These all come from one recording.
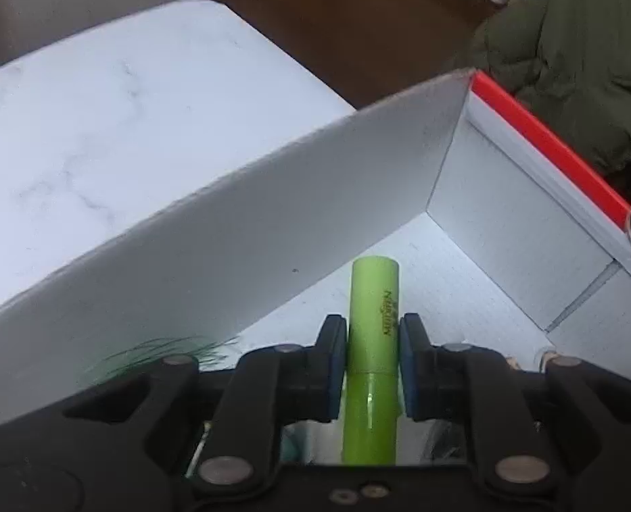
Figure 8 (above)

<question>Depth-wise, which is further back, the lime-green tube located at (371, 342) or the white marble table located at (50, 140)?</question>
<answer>the white marble table</answer>
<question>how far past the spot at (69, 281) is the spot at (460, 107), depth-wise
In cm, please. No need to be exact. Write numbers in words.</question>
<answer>seven centimetres</answer>
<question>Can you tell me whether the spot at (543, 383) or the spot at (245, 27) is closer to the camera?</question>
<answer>the spot at (543, 383)</answer>
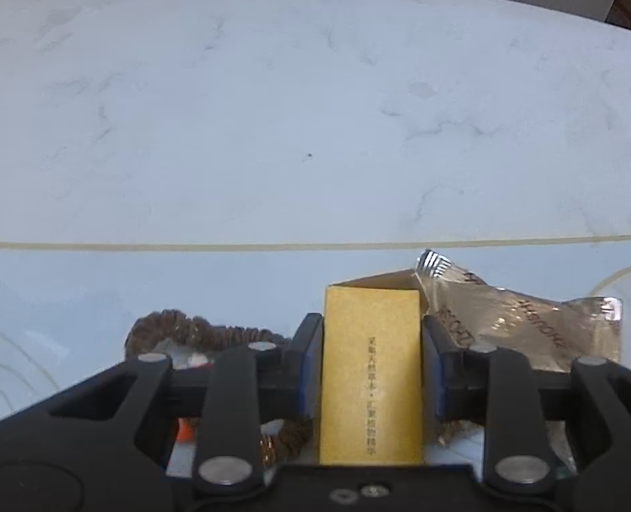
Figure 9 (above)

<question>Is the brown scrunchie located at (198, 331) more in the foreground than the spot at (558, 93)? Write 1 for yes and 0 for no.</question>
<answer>1</answer>
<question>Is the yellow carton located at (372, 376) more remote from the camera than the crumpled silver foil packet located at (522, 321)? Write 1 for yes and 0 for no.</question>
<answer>0</answer>
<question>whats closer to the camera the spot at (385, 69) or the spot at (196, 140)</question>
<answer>the spot at (196, 140)</answer>
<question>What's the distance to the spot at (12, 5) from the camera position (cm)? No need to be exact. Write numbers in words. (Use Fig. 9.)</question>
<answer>thirty-seven centimetres</answer>
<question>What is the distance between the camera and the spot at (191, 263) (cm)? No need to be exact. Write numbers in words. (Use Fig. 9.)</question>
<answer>twenty-four centimetres</answer>
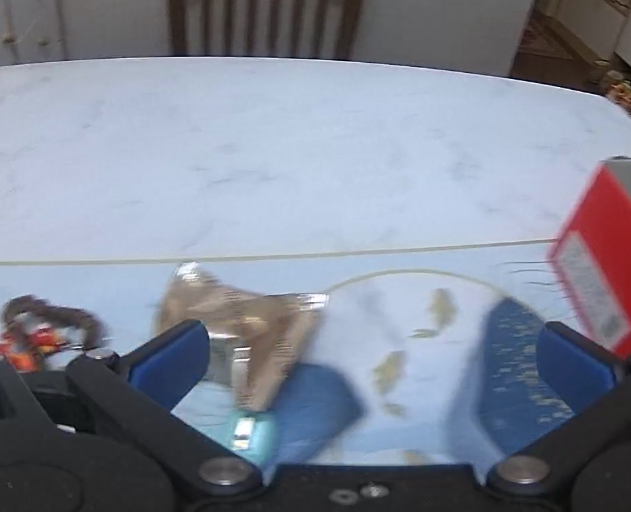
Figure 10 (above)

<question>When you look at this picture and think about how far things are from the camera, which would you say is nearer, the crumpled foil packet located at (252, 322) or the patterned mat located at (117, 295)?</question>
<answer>the crumpled foil packet</answer>
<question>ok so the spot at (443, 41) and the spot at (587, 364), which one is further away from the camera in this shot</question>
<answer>the spot at (443, 41)</answer>
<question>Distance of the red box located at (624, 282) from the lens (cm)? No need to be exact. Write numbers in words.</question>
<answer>thirty-one centimetres</answer>
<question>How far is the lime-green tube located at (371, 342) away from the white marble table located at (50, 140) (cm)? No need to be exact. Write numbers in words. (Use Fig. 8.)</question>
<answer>twenty-eight centimetres</answer>
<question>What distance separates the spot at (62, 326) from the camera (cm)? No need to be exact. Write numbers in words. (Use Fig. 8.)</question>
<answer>sixteen centimetres</answer>
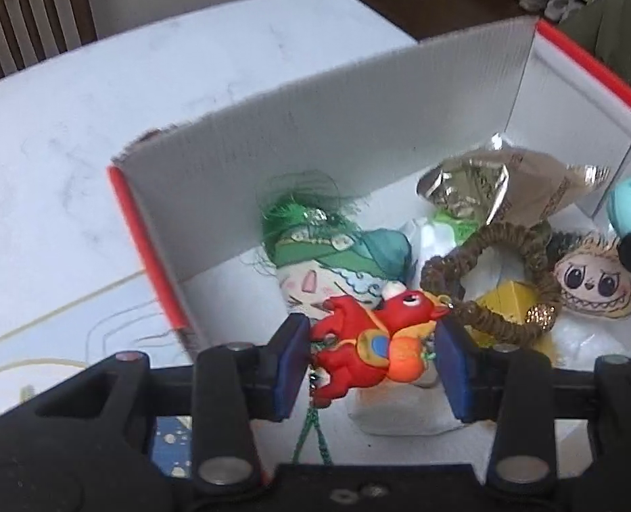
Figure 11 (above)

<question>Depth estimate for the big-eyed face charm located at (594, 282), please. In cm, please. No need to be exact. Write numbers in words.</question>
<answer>twenty-three centimetres</answer>
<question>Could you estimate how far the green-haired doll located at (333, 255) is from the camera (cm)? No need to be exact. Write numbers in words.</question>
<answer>twenty-six centimetres</answer>
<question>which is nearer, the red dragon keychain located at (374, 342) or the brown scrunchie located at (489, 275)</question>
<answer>the red dragon keychain</answer>
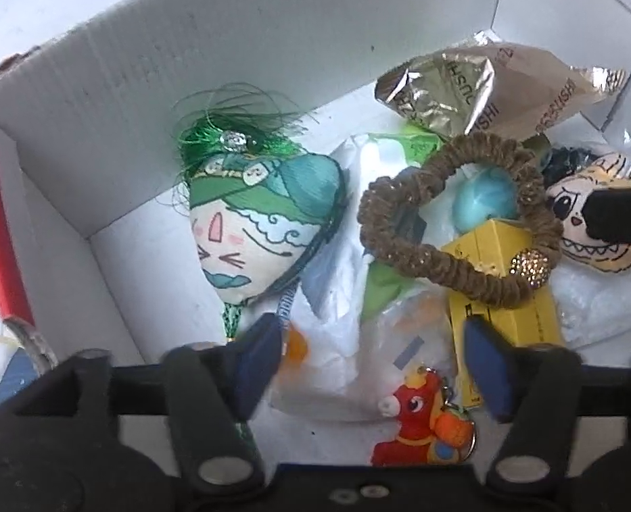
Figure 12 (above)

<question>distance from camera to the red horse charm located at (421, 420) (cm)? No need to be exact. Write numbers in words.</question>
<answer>eighteen centimetres</answer>
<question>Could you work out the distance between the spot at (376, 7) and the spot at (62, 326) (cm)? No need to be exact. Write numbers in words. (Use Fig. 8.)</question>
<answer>one hundred eighty-one centimetres</answer>
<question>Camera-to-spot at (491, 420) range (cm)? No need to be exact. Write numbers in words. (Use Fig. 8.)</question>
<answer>seven centimetres</answer>
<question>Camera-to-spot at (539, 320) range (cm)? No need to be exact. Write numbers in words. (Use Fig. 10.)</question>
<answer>thirty-seven centimetres</answer>
